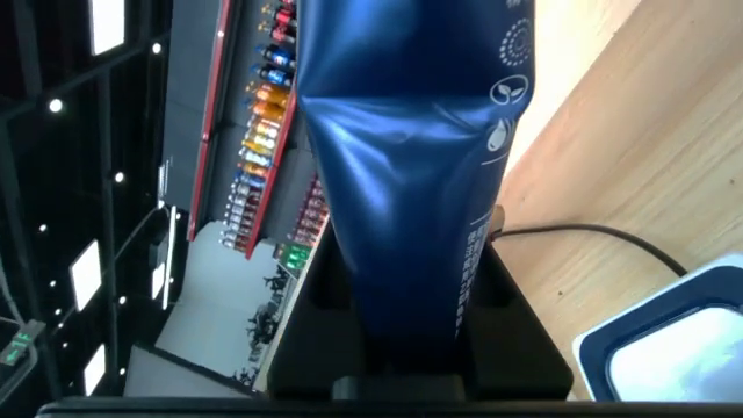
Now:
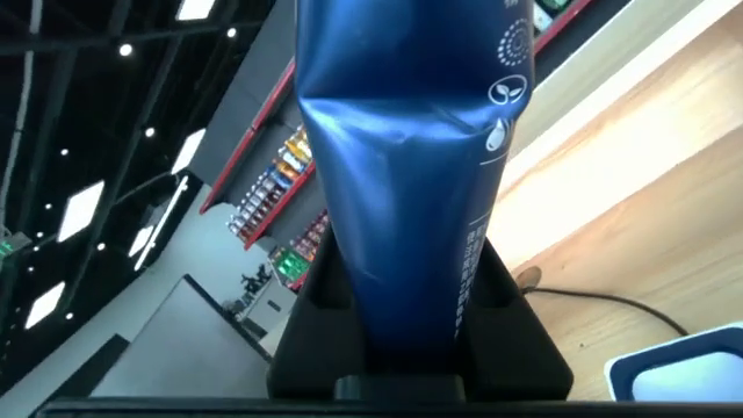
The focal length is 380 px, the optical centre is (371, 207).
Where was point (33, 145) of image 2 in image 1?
[9, 232]
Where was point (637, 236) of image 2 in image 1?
[591, 139]
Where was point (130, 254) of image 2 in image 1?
[153, 297]
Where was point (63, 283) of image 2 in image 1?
[103, 345]
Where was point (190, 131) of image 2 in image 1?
[159, 161]
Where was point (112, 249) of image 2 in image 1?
[134, 298]
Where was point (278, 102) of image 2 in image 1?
[219, 105]
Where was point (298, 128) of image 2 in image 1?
[249, 124]
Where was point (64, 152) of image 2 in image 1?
[43, 228]
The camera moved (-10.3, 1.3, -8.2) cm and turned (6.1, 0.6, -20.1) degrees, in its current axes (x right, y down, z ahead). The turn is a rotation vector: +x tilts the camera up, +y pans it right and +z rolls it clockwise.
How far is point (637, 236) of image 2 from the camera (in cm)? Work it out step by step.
In image 1: (591, 139)
Lens distortion: small
Without the rotation = (591, 139) rotated by (-6.1, -0.6, 20.1) degrees = (588, 258)
Disparity in x = 588 - 637 = -49 px
Pixels from centre = 588 - 371 = 217 px
Depth = (focal length * move right - pixels from centre * move ahead) / disparity = (380 * (-10.3) - 217 * (-8.2)) / (-49) = (-3914 - (-1779.4)) / (-49) = -2134.6 / (-49) = 43.6 cm
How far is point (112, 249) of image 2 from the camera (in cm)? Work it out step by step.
In image 1: (134, 298)
Lens distortion: small
Without the rotation = (134, 298) rotated by (-6.1, -0.6, 20.1) degrees = (99, 251)
Disparity in x = 99 - 112 = -13 px
Pixels from centre = 99 - 371 = -272 px
Depth = (focal length * move right - pixels from centre * move ahead) / disparity = (380 * (-10.3) - (-272) * (-8.2)) / (-13) = (-3914 - 2230.4) / (-13) = -6144.4 / (-13) = 472.6 cm
